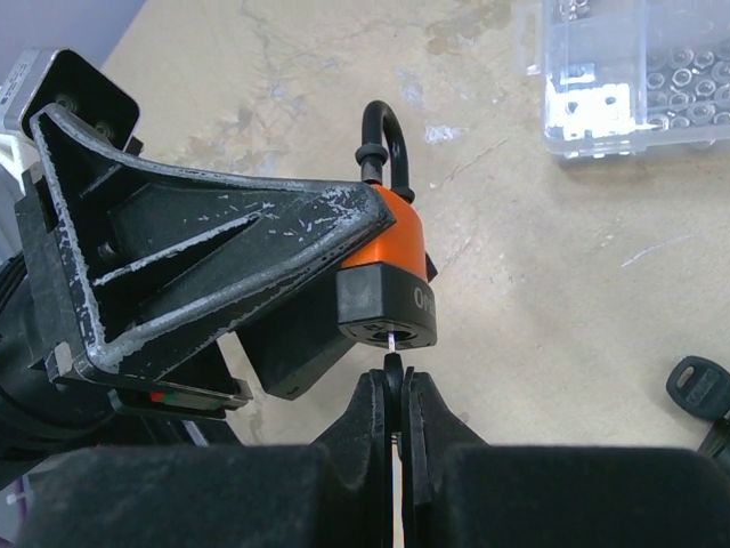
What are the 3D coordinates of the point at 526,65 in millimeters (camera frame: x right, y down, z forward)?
(99, -128, 297)

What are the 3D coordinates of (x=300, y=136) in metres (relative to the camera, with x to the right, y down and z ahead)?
(-0.046, -0.100, 0.368)

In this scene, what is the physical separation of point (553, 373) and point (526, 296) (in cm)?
4.6

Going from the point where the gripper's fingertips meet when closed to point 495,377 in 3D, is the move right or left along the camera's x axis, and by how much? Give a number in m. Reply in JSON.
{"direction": "right", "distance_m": 0.064}

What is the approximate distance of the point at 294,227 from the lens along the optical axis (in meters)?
0.140

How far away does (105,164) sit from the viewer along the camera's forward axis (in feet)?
0.533

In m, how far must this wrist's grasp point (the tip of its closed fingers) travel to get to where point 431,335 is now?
0.014

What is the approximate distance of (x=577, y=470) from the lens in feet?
0.105

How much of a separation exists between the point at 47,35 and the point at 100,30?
43mm

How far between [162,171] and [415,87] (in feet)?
0.725

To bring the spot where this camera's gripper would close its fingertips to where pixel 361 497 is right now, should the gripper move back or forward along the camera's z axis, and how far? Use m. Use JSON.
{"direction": "back", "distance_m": 0.103}

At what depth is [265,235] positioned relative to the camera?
0.466ft

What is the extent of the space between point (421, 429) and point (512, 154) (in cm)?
24.1

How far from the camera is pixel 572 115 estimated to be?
0.238m

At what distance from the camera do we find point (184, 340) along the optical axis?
133 millimetres

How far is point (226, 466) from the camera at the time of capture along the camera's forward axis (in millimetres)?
34

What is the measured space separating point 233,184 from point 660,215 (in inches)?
8.71

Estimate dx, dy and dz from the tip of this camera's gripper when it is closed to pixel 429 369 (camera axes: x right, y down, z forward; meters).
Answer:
(0.029, 0.030, 0.150)

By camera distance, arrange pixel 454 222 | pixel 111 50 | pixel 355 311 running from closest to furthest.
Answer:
pixel 355 311 → pixel 454 222 → pixel 111 50

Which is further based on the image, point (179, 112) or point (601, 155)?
point (179, 112)

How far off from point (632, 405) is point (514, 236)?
11.1 cm

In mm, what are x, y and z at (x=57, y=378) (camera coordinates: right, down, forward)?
(-80, 27, 134)

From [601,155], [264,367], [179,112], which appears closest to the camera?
[264,367]

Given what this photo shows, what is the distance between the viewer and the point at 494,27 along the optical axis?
12.21 inches

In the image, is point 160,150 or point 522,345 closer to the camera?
point 522,345

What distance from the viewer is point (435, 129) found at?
319 mm
